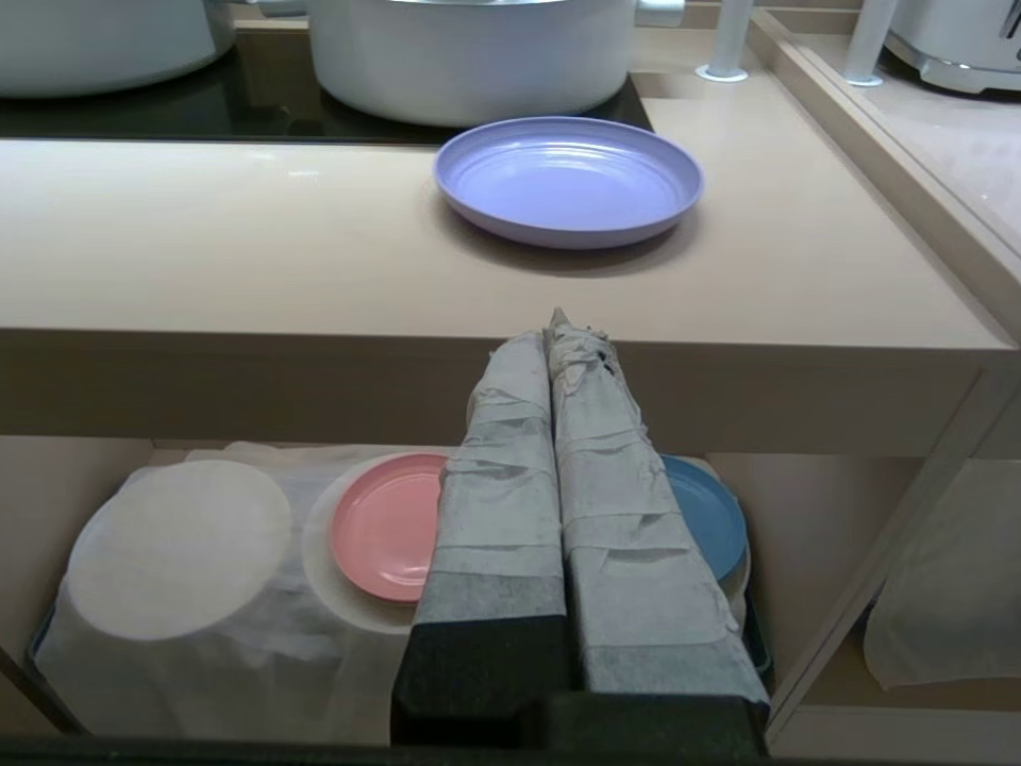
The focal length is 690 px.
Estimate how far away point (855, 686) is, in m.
0.755
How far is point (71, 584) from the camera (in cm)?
72.3
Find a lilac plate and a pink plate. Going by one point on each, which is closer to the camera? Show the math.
Lilac plate: at (566, 182), depth ≈ 52.9 cm
Pink plate: at (382, 535), depth ≈ 76.4 cm
Compare the depths: 52.9 < 76.4
Closer to the camera: lilac plate
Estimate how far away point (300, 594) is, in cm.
72.6
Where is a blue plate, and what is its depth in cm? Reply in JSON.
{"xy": [707, 503], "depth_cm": 78.0}
